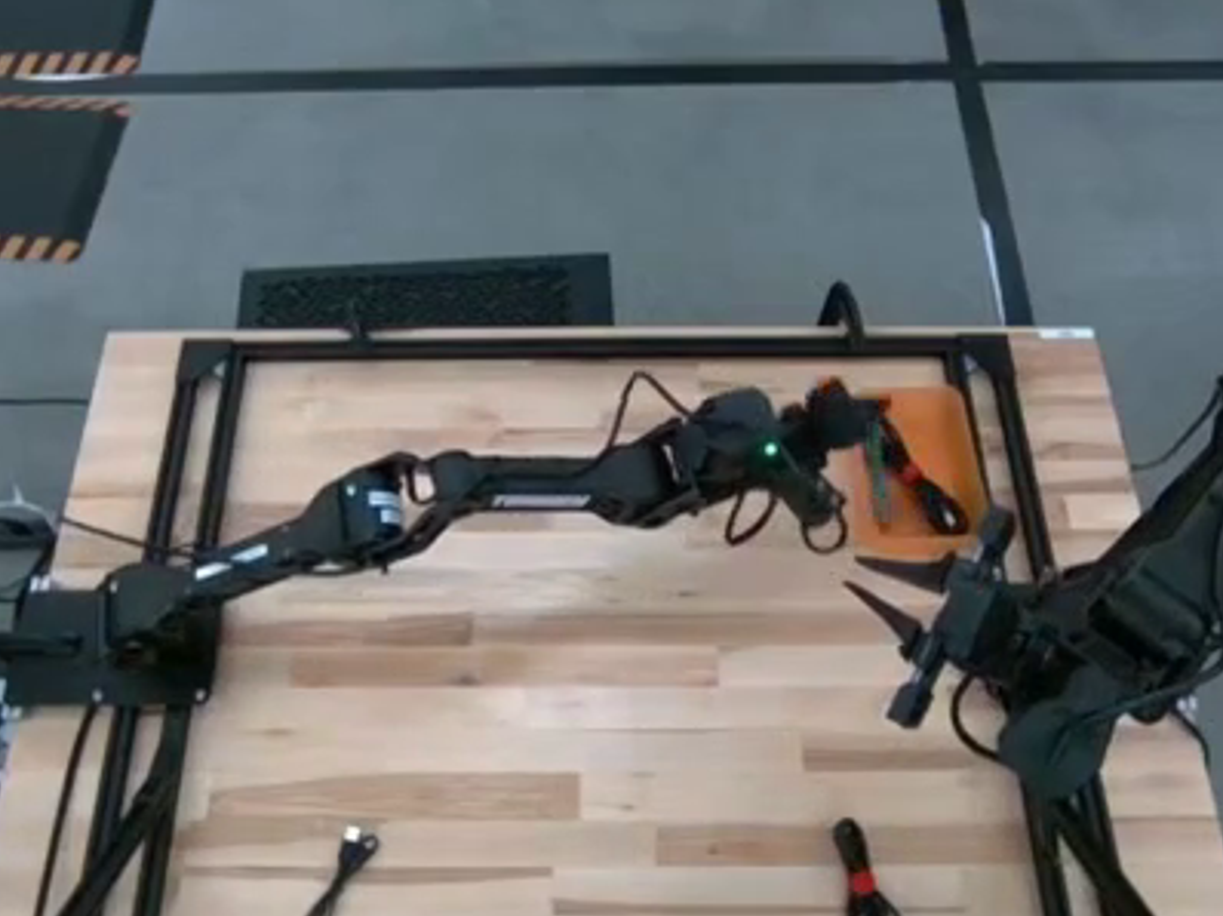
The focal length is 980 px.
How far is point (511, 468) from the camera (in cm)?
85.4
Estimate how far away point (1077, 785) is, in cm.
62.4
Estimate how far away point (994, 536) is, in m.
0.72
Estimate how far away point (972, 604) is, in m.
0.67
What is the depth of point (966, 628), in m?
0.66
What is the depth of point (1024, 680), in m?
0.70
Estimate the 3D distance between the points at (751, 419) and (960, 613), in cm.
25.1
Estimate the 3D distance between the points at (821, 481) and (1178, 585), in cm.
31.7
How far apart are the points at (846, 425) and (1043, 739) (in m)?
0.32
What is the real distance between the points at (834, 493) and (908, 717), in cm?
24.8
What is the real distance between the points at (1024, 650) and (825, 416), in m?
0.27
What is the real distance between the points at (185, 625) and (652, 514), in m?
0.45
